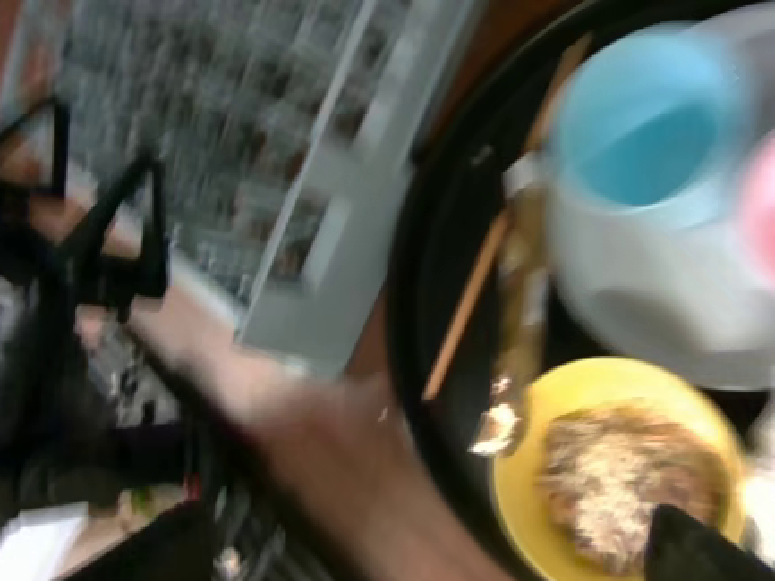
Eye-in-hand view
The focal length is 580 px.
the yellow bowl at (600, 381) forward distance from tips along the gripper's pointing direction: 19.2cm
required lateral move for the yellow bowl: right
